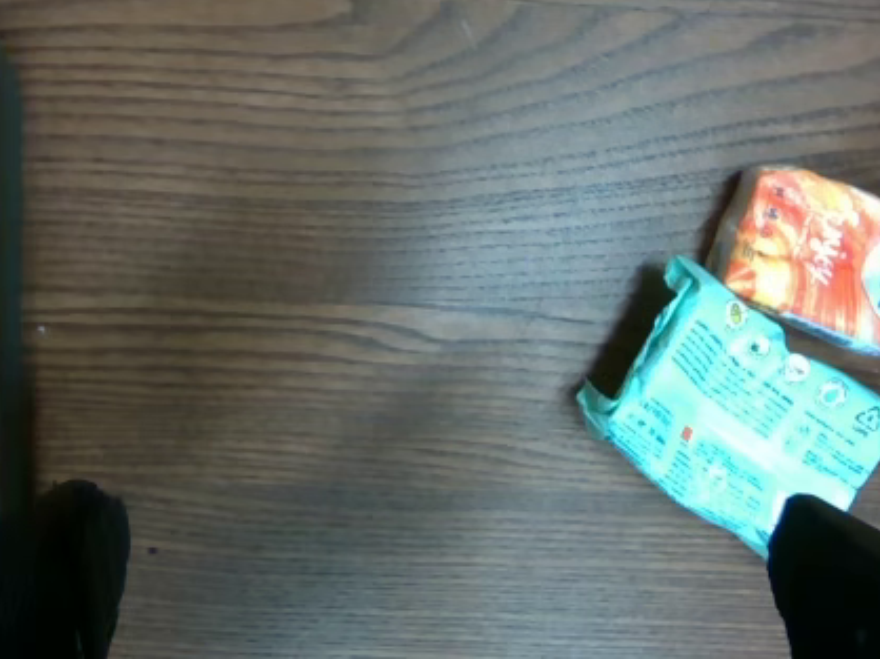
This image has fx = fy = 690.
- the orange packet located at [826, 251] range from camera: 250 millimetres.
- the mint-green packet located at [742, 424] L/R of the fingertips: Right.
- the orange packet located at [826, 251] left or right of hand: Right.
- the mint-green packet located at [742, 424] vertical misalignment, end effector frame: 84 millimetres down.
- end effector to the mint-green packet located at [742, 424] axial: 132 millimetres.
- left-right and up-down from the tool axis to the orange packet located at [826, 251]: 141 millimetres right / 27 millimetres down.
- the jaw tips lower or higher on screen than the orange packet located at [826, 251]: Lower.
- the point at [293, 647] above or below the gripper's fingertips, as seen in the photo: Below.
